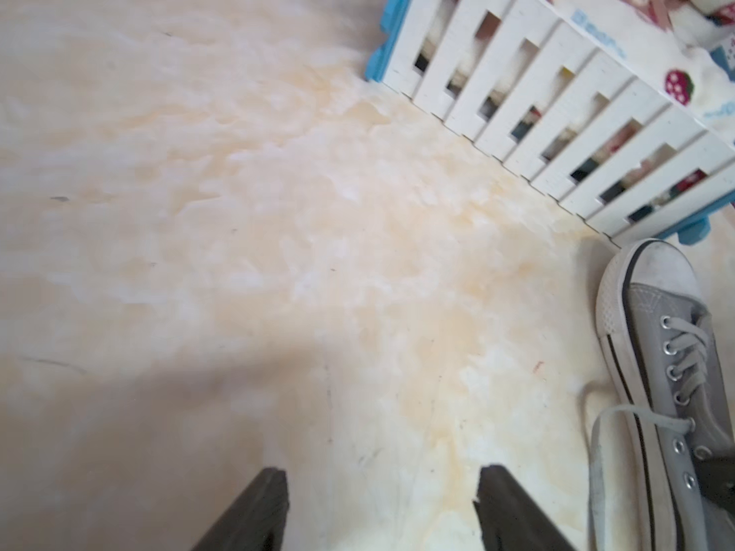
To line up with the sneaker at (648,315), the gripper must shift right.
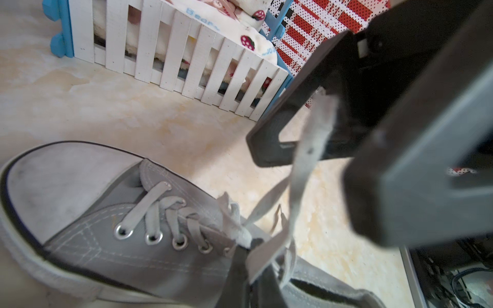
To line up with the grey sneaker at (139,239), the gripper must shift left.
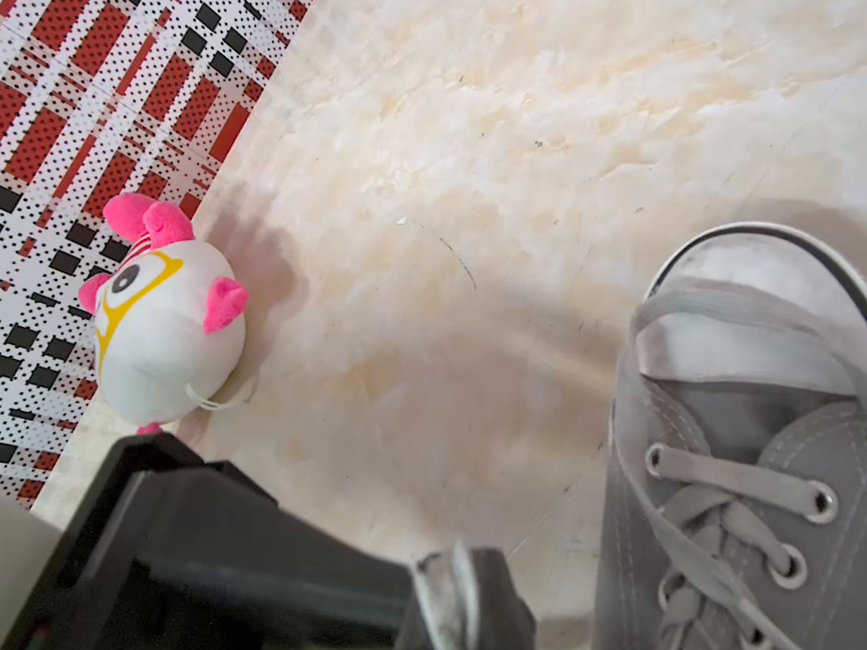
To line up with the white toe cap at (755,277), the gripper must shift right.
